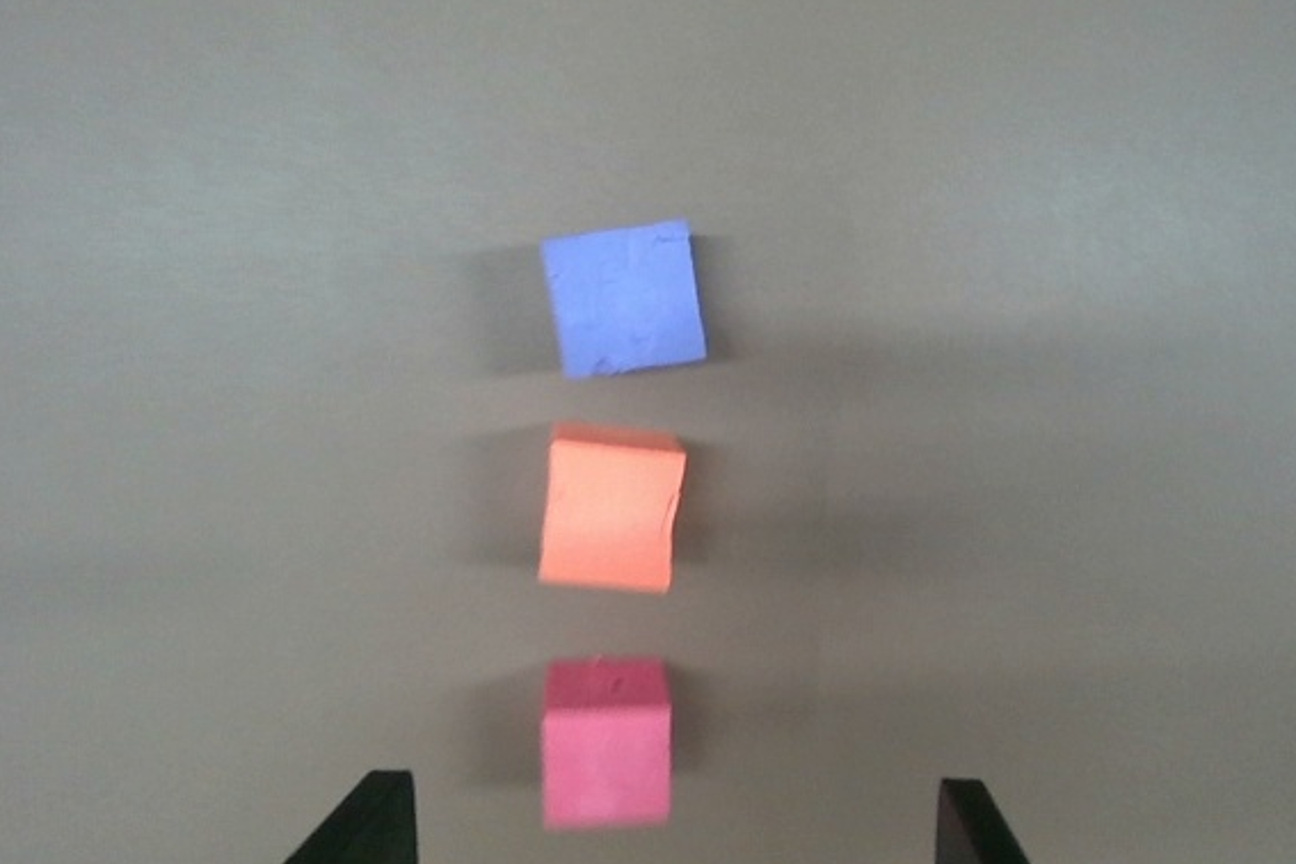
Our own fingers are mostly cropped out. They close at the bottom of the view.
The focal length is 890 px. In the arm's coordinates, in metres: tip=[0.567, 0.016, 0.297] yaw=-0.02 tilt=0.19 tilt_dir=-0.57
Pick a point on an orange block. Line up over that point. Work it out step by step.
Orange block: at (613, 474)
Spot straight below the gripper: (622, 532)
Offset right in the picture ~ -0.004 m
Offset up in the picture ~ 0.027 m
Picture right, in the arm's axes = (cos(yaw), sin(yaw)) = (cos(-0.02), sin(-0.02)) = (1.000, -0.020)
Picture up, in the arm's axes = (-sin(yaw), cos(yaw)) = (0.020, 1.000)
Move = offset right * picture right + offset up * picture up = -0.004 * (1.000, -0.020) + 0.027 * (0.020, 1.000) = (-0.003, 0.027) m
Goal = tip + move = (0.567, 0.016) + (-0.003, 0.027) = (0.564, 0.043) m
Distance to move = sqrt((-0.003)**2 + 0.027**2) = 0.027 m
Lined up already (within 0.02 m)? 0.027 >= 0.02, so no
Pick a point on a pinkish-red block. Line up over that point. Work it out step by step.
Pinkish-red block: at (606, 707)
Spot straight below the gripper: (622, 532)
Offset right in the picture ~ -0.011 m
Offset up in the picture ~ -0.086 m
Picture right, in the arm's axes = (cos(yaw), sin(yaw)) = (cos(-0.02), sin(-0.02)) = (1.000, -0.020)
Picture up, in the arm's axes = (-sin(yaw), cos(yaw)) = (0.020, 1.000)
Move = offset right * picture right + offset up * picture up = -0.011 * (1.000, -0.020) + (-0.086) * (0.020, 1.000) = (-0.013, -0.086) m
Goal = tip + move = (0.567, 0.016) + (-0.013, -0.086) = (0.554, -0.070) m
Distance to move = sqrt((-0.013)**2 + (-0.086)**2) = 0.087 m
Lined up already (within 0.02 m)? 0.087 >= 0.02, so no
